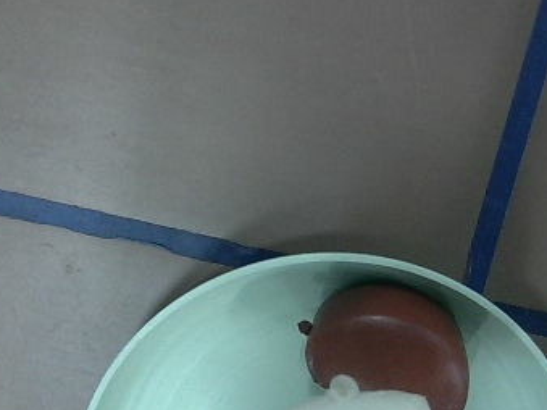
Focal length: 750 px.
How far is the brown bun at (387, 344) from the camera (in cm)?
26.6
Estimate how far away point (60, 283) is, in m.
0.297
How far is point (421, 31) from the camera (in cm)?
27.8
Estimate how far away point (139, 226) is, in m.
0.292
